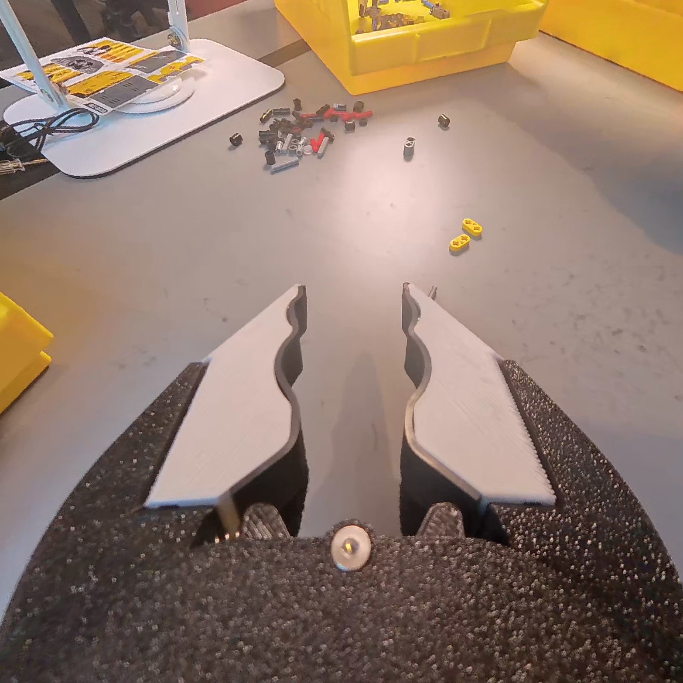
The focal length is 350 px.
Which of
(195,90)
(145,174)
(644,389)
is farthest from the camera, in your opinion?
(195,90)

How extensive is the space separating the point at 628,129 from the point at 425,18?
0.294m

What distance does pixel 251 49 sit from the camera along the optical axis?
1.292ft

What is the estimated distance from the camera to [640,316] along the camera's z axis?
197 millimetres

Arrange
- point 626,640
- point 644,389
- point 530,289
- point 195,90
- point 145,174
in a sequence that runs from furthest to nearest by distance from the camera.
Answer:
point 195,90, point 145,174, point 530,289, point 644,389, point 626,640

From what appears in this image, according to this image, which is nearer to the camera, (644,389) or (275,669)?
(275,669)

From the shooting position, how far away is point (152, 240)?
248mm

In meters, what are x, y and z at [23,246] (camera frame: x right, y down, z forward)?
(-0.215, -0.066, 0.250)

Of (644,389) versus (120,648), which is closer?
(120,648)

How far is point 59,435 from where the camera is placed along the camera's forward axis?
7.22 inches

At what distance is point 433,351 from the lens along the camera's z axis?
0.098 metres

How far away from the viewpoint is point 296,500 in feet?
0.530

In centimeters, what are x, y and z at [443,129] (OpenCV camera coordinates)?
(9.3, -19.2, 30.2)

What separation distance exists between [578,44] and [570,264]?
34.2 cm

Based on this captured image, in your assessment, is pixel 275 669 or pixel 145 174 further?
pixel 145 174

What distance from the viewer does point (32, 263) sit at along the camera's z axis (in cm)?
24.2

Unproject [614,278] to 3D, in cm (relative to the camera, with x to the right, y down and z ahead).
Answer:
(17.5, -4.1, 21.2)

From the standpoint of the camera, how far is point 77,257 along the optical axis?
24.3cm

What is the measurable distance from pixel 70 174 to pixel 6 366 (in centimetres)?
19.6

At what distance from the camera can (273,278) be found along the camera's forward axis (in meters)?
0.227

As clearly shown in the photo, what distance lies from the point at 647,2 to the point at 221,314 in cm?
47.2

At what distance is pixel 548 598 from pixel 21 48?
1.429 feet

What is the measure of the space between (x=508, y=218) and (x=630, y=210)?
9.1 cm
